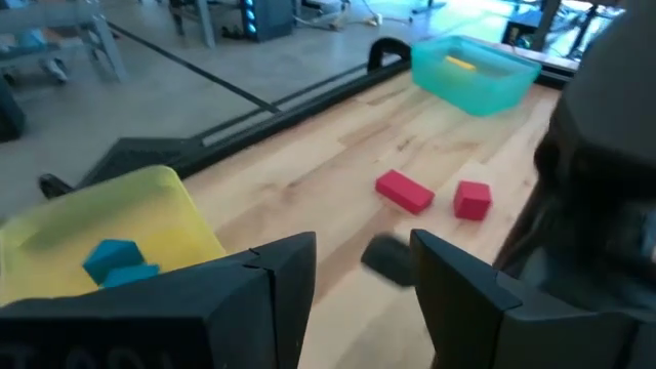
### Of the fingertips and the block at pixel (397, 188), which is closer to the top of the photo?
the block at pixel (397, 188)

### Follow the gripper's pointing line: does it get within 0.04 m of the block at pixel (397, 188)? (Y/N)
N

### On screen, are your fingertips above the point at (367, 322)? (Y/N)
Y

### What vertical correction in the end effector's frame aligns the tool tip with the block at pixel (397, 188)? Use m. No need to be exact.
down: 0.07 m

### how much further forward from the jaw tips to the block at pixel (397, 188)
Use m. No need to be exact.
0.25 m

